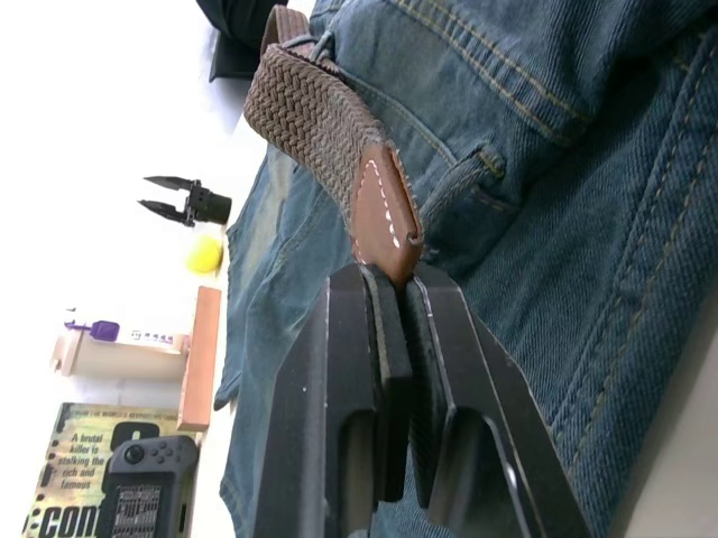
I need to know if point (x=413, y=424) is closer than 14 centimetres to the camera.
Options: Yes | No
Yes
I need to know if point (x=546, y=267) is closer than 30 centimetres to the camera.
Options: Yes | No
Yes
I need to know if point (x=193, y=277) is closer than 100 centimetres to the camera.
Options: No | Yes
Yes
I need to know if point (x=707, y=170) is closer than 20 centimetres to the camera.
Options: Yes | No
Yes
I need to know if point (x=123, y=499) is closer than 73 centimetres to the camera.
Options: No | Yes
Yes
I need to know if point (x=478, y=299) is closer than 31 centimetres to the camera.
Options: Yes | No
Yes
